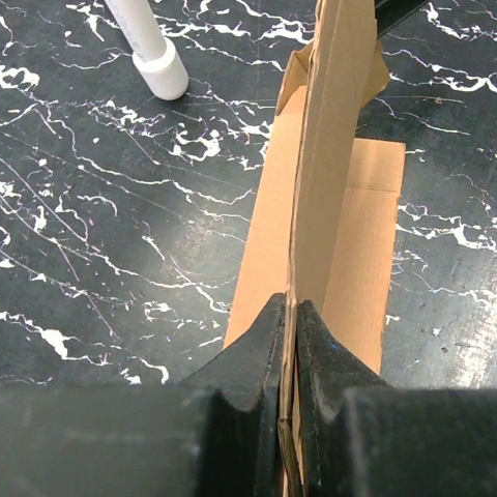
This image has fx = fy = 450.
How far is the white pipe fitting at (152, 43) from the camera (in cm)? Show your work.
Actual size ≈ 2.8 cm
Edges: (132, 54), (166, 37)
Size in the image = √((166 − 132)² + (54 − 37)²) = 38 px
Distance from the camera = focal length × actual size / size in the image = 450 × 2.8 / 38 = 33.2 cm
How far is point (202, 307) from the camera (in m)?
0.330
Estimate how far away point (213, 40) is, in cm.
40.2
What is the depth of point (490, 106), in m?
0.359
